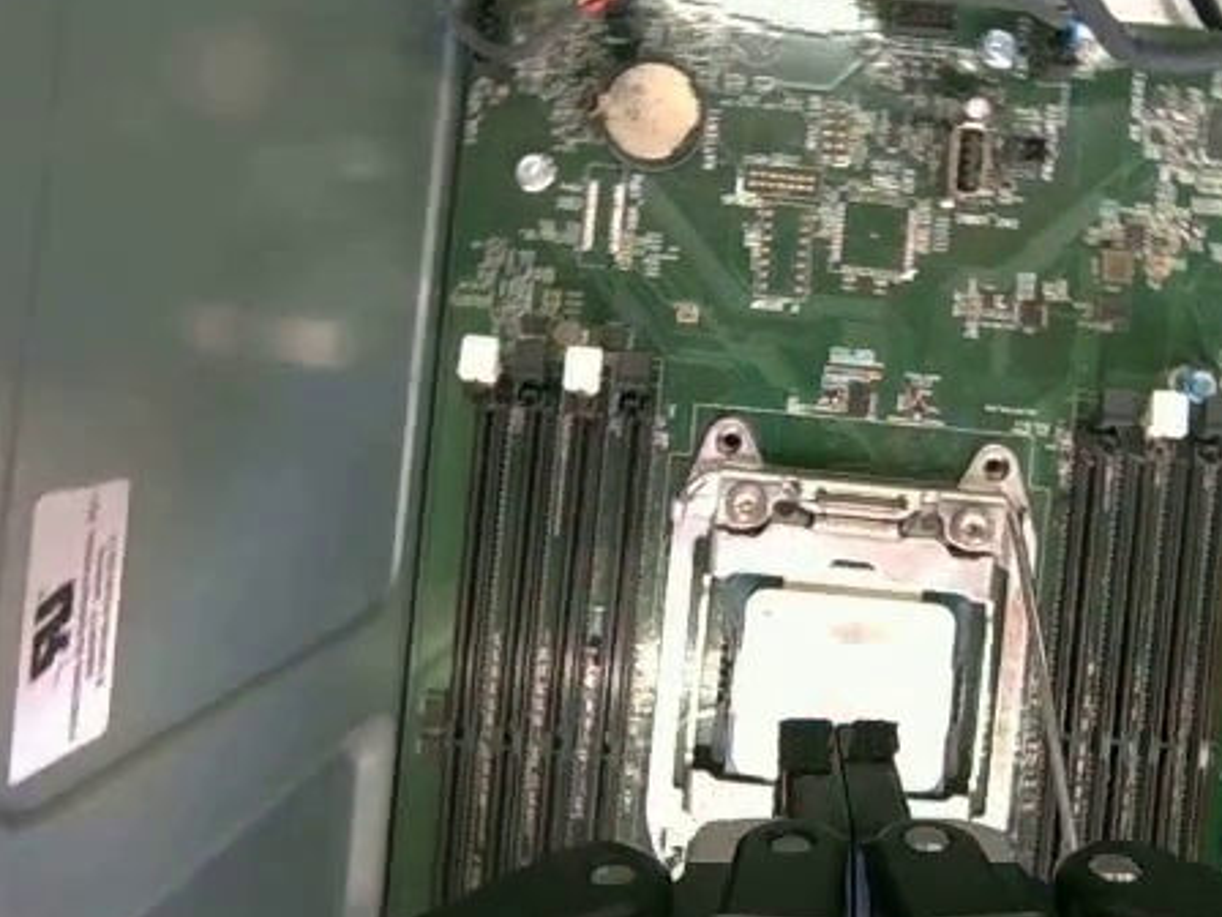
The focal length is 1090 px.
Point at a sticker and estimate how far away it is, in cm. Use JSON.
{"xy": [72, 626], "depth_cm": 11.6}
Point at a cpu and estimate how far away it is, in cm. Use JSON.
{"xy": [852, 675], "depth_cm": 21.7}
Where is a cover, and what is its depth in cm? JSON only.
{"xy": [844, 511], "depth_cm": 22.1}
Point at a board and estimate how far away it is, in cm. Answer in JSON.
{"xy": [866, 244], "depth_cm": 22.7}
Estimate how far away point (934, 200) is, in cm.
22.7
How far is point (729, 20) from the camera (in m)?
0.228
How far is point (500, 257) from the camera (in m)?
0.227
